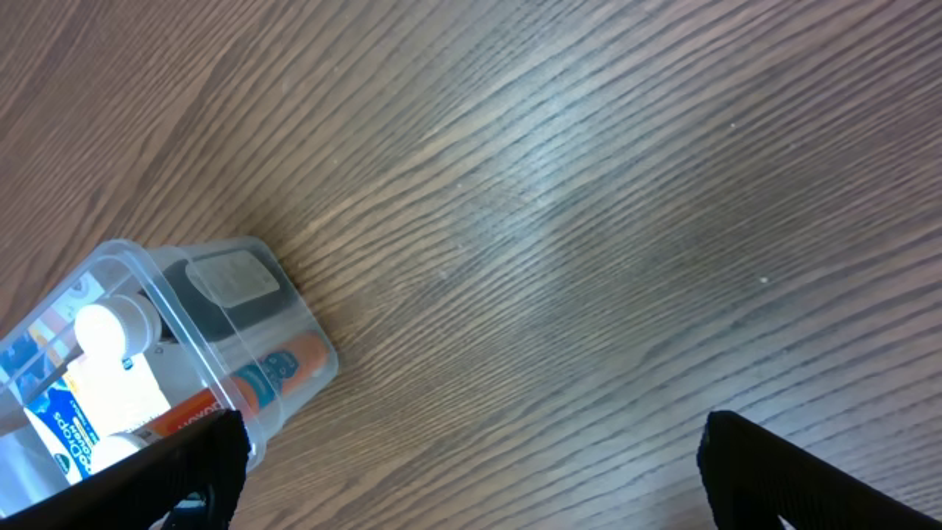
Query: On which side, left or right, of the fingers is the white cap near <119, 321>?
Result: Left
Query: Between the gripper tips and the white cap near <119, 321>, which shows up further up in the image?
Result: The white cap near <119, 321>
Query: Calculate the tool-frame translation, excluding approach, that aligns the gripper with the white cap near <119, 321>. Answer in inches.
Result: Left 6.2 in, then down 1.6 in
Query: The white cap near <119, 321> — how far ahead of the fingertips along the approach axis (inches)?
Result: 4.4 in
